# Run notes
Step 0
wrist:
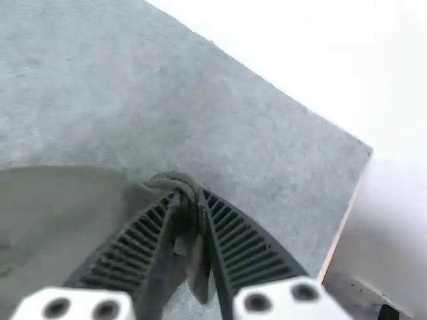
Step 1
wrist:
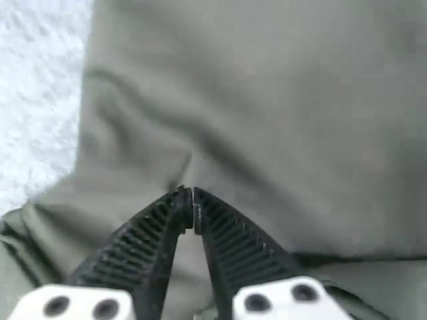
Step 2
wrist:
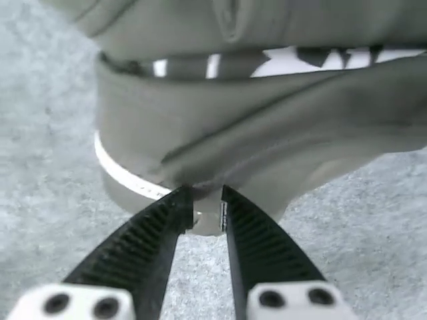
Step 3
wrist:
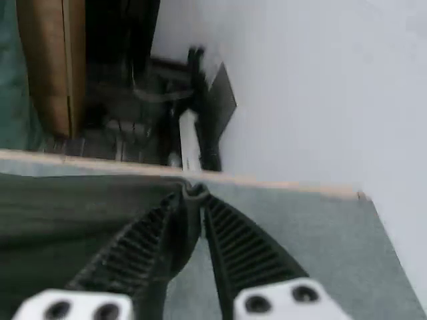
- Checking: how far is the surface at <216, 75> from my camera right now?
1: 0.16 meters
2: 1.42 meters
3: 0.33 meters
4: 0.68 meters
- 2
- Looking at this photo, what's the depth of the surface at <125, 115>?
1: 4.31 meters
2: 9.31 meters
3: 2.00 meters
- 3
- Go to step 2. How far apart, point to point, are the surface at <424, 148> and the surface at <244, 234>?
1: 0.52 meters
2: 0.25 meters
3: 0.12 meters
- 3
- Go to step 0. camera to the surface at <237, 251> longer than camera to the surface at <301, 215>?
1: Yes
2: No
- 2
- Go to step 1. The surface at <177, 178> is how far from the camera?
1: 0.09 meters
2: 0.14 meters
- 2
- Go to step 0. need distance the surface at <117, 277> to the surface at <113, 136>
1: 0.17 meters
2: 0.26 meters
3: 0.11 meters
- 2
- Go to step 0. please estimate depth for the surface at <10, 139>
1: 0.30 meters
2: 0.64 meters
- 1
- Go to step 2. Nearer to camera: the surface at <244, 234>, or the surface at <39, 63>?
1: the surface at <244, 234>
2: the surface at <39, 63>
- 1
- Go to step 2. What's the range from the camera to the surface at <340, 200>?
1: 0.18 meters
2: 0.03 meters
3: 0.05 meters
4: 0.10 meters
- 1
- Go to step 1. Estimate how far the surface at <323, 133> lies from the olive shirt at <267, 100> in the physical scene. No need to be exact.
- 0.03 meters
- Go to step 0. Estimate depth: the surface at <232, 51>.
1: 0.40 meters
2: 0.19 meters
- 1
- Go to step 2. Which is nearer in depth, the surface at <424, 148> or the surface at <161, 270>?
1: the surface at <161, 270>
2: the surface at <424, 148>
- 1
